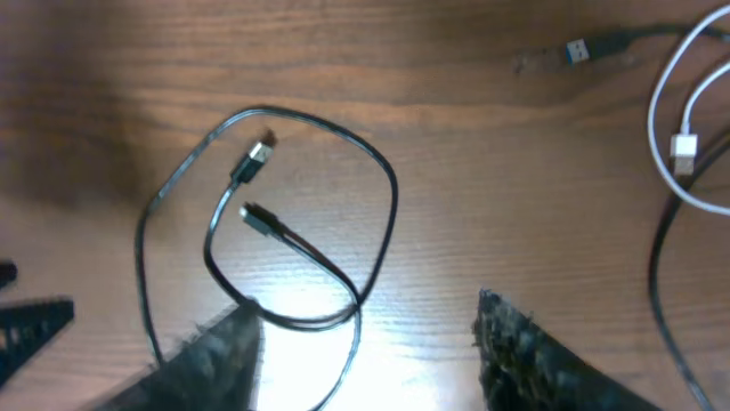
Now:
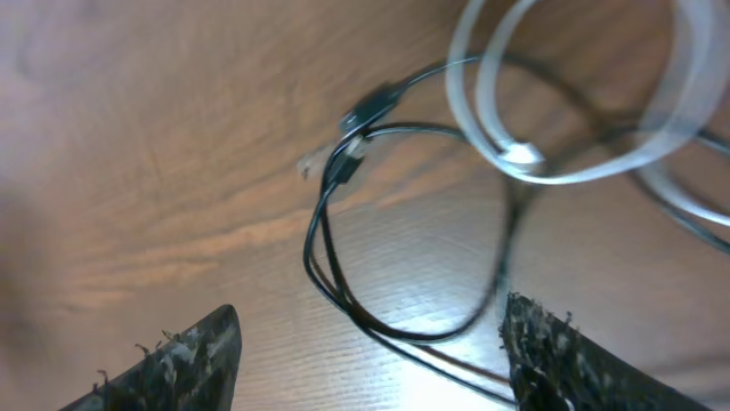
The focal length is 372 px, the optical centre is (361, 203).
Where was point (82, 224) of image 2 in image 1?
[167, 35]
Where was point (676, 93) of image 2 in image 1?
out of view
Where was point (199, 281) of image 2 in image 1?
[335, 149]
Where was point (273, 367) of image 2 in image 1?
[401, 261]
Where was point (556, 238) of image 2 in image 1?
[719, 189]
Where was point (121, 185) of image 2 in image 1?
[257, 5]
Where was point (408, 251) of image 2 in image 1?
[593, 172]
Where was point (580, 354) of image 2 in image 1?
on the gripper
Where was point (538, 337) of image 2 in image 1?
on the gripper
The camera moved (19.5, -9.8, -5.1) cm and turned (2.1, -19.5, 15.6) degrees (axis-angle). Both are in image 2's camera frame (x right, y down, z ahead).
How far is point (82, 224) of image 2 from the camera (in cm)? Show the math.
Same point in image 1: (167, 35)
Lens distortion: small
With the camera's turn undone = (167, 35) rotated by (-2.1, 19.5, -15.6) degrees = (279, 104)
Disparity in x = 279 - 82 = 197 px
Pixels from centre = 279 - 361 = -82 px
Depth = (focal length * move right - pixels from centre * move ahead) / disparity = (372 * 19.5 - (-82) * (-5.1)) / 197 = (7254 - 418.2) / 197 = 6835.8 / 197 = 34.7 cm
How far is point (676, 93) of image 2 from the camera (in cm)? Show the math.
Same point in image 1: out of view, so can't triangulate
Depth: about 18.3 cm
